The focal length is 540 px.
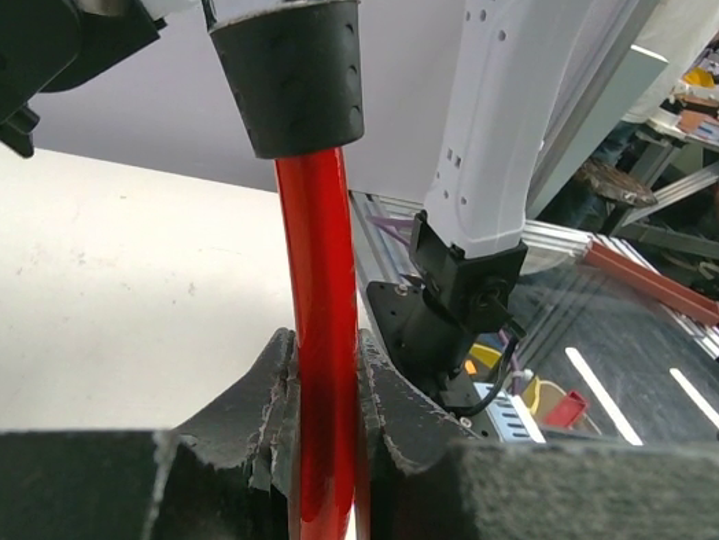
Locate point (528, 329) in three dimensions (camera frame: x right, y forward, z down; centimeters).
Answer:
(18.8, 60.7, 6.6)

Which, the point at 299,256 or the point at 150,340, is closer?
the point at 299,256

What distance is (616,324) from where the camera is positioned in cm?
69.5

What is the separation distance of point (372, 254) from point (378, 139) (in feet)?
0.56

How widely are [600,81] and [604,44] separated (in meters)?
0.04

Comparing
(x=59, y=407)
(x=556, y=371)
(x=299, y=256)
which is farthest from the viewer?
(x=556, y=371)

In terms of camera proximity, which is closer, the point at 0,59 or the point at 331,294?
the point at 331,294

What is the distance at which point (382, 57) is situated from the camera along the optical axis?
2.075ft

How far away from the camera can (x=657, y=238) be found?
9.153 feet

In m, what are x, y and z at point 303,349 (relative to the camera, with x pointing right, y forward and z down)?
(-0.011, 0.101, 0.015)

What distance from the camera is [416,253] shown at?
44.2 cm

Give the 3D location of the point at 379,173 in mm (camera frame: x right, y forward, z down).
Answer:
(26, 733, -130)

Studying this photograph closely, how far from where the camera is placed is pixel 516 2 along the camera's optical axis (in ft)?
0.93

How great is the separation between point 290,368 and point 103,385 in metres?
0.29

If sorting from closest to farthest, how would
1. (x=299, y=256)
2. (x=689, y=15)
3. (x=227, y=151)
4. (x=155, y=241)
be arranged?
(x=299, y=256)
(x=155, y=241)
(x=227, y=151)
(x=689, y=15)

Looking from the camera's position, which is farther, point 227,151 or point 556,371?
point 227,151

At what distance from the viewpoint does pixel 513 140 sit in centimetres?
34.2

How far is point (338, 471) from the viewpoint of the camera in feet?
0.35

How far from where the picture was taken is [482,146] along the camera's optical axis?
0.34 m

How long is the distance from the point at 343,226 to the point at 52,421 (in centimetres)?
31.1

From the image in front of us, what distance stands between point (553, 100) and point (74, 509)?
1.150 ft

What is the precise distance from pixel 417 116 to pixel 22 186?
1.499 feet

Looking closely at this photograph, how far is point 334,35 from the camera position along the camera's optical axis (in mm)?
77
